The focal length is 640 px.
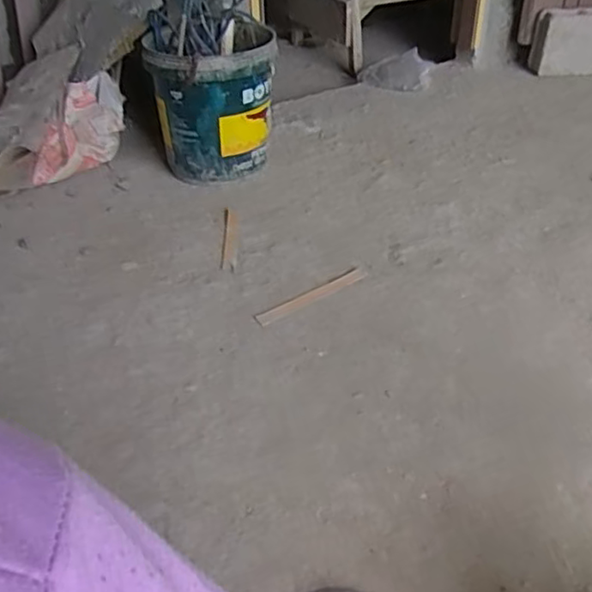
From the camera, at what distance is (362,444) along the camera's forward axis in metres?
0.927

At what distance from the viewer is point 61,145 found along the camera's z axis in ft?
5.259

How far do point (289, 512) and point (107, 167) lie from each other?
1.177m

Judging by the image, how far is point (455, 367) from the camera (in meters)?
1.047

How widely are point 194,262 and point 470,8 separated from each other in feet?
5.765

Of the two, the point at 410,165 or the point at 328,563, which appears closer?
the point at 328,563

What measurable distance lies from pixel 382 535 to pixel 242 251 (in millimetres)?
665

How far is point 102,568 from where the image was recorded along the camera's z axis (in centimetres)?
15.4

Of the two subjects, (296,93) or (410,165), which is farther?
(296,93)

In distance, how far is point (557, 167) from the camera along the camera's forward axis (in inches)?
63.10

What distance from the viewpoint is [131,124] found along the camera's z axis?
1.695 meters

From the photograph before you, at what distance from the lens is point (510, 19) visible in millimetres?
2313

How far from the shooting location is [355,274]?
1252 millimetres

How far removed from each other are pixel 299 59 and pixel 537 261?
68.48 inches

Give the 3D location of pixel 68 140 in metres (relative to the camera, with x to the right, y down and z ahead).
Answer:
(-0.589, -0.403, 1.621)

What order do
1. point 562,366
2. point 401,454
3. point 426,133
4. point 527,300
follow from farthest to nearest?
point 426,133, point 527,300, point 562,366, point 401,454

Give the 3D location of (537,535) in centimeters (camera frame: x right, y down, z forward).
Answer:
(29.7, 29.3, 81.2)

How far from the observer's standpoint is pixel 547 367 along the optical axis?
3.371 ft

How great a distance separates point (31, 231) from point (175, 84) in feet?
1.547

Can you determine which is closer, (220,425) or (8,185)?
(220,425)

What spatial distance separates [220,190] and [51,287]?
47.8 cm

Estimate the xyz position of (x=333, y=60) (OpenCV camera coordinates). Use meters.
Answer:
(0.147, -0.932, 2.460)

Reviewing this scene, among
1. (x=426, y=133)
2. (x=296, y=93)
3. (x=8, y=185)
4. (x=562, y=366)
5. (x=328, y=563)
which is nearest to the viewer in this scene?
(x=328, y=563)
